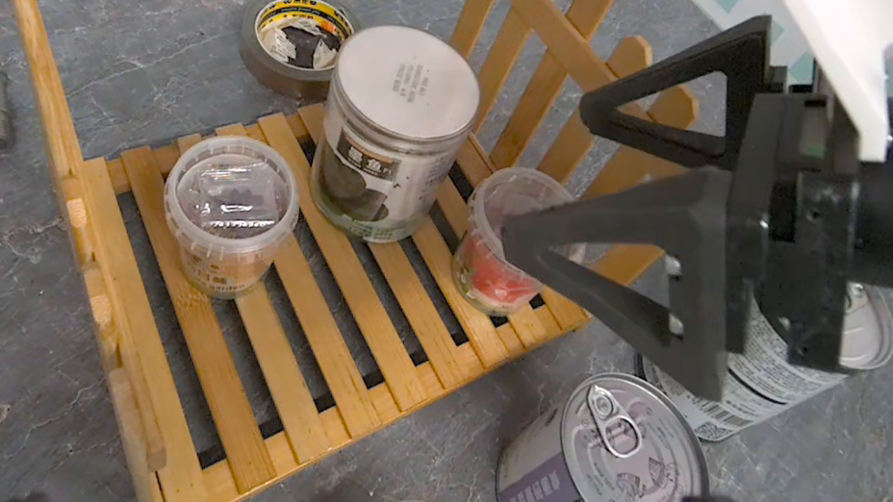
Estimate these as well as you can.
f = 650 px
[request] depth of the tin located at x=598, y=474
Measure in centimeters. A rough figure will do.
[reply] 30
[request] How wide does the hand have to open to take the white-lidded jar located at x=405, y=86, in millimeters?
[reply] 75
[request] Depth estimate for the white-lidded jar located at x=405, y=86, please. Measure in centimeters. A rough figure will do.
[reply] 36
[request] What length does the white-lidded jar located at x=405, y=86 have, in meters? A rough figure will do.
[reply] 0.12
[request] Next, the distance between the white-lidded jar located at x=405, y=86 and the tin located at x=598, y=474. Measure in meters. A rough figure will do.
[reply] 0.20
